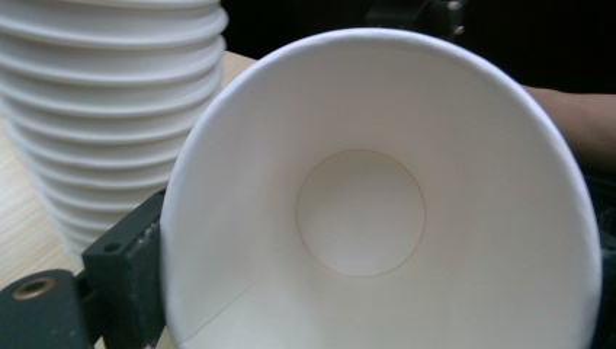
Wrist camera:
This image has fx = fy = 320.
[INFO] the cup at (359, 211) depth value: 114 millimeters.
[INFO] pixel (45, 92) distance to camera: 104 millimeters.
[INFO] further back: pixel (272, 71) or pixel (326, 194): Pixel (326, 194).
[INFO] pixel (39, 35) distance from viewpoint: 92 millimeters.
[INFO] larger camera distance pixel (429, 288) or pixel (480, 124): Pixel (429, 288).
